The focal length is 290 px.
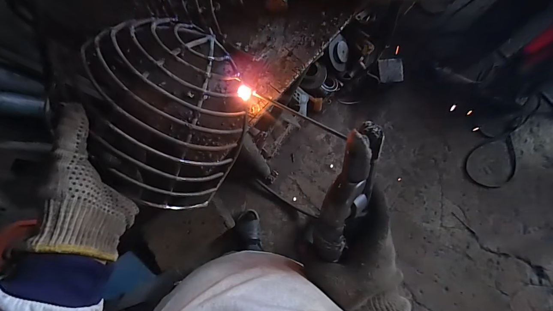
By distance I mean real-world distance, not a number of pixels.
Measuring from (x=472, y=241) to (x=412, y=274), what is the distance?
0.27 meters

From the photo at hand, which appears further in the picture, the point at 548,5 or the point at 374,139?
the point at 548,5

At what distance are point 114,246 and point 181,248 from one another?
0.86m

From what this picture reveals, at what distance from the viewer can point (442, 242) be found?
45.61 inches

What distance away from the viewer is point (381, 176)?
47.34 inches

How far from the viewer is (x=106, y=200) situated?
0.28m

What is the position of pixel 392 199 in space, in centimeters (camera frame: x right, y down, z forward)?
(48.0, 18.4, 119.7)

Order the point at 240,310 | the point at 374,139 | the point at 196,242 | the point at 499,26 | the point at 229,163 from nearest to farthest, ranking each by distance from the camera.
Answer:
1. the point at 240,310
2. the point at 374,139
3. the point at 229,163
4. the point at 196,242
5. the point at 499,26

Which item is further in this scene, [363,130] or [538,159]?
[538,159]

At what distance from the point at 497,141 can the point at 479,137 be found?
7.3 cm

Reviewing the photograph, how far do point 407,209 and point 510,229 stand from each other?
1.304ft

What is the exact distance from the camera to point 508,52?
1209 mm

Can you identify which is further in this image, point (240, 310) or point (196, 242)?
point (196, 242)

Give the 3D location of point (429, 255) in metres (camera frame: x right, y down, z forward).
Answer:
(0.608, 0.396, 1.150)

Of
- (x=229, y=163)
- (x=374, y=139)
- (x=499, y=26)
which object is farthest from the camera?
(x=499, y=26)

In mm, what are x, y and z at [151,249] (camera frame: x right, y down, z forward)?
(-469, 350, 1082)

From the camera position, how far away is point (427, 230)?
1163mm

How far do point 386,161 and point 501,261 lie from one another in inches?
22.59

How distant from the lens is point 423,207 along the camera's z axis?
1.18 m

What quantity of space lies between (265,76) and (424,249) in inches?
43.04

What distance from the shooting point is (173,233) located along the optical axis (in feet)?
3.58

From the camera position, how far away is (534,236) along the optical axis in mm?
1128

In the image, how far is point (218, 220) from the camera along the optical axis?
3.596ft
